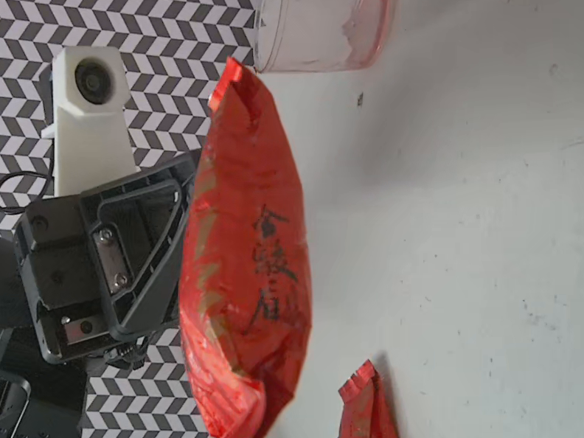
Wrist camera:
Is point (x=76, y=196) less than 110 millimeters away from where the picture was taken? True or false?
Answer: False
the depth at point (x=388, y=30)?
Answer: Close to 33.1 centimeters.
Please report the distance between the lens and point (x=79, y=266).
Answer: Looks like 21.1 centimeters.
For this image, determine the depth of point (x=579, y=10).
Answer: It's 21.7 centimeters away.
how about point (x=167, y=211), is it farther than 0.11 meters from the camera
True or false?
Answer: True
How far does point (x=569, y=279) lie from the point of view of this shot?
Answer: Point (x=569, y=279) sits about 21.2 centimeters away.
